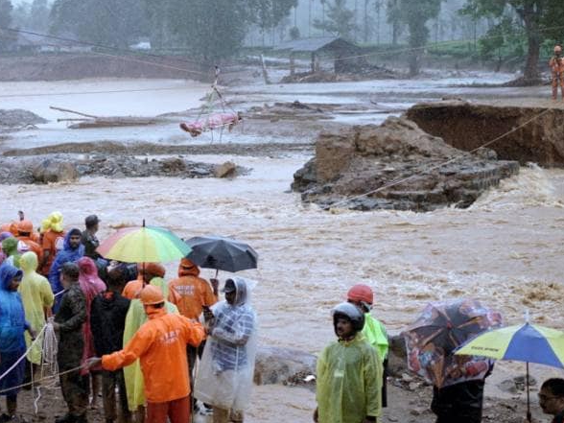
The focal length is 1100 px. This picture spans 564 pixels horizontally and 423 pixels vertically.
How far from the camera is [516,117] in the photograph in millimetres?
24853

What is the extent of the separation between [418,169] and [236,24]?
54.2 meters

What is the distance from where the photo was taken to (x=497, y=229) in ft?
59.9

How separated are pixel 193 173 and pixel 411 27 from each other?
157 ft

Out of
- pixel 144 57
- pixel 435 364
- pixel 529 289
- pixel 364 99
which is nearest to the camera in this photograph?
pixel 435 364

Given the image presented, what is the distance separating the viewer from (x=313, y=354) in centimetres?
1067

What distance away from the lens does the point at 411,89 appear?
175ft

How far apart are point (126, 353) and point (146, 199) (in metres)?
16.6

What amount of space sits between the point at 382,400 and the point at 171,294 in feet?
7.19

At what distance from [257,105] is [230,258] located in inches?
1509

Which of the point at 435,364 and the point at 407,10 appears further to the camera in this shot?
the point at 407,10

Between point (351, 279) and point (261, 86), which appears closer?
point (351, 279)

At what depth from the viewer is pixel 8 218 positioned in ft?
68.5

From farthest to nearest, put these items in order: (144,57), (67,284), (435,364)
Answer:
1. (144,57)
2. (67,284)
3. (435,364)

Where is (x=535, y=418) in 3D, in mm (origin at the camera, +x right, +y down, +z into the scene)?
(1975, 1623, 8851)

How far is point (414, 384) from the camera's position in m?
9.60

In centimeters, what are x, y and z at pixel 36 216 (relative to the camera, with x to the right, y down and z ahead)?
(-474, 9, 2099)

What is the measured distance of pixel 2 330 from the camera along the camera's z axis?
7.89 meters

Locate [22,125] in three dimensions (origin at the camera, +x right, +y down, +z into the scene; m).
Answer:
(-10.22, -3.41, 42.63)

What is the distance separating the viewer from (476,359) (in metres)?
6.14

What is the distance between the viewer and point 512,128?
81.4 ft

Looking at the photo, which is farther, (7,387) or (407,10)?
(407,10)

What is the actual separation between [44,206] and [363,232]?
23.8 ft
